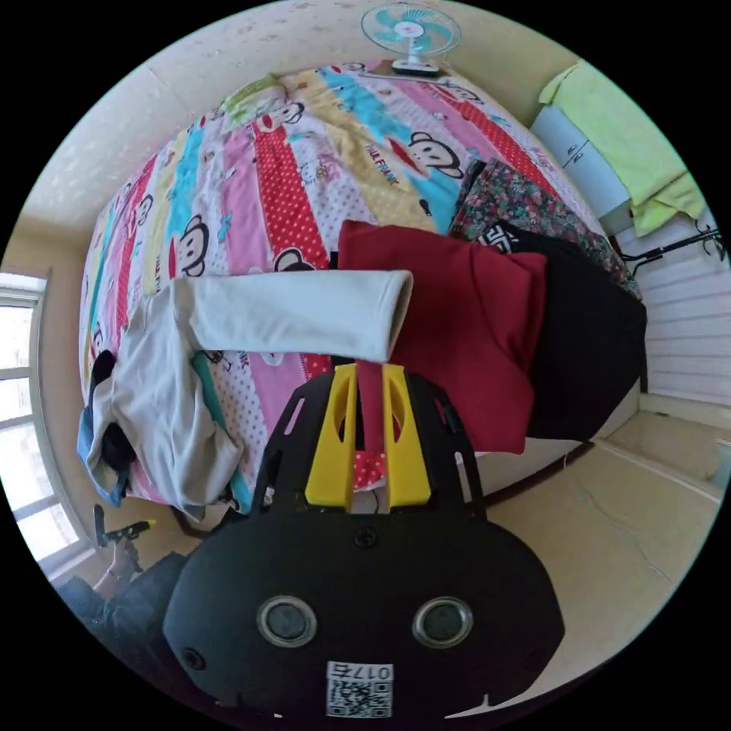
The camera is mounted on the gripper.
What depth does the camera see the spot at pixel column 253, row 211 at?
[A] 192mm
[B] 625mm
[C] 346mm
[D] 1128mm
[C]
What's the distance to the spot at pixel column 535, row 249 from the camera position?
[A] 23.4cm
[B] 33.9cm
[A]
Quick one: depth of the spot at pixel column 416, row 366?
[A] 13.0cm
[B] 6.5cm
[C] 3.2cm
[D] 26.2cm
[D]
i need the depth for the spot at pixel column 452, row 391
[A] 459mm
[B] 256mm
[B]
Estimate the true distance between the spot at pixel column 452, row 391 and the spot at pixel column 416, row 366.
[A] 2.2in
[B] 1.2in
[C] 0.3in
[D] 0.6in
[A]
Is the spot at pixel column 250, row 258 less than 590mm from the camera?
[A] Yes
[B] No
[A]
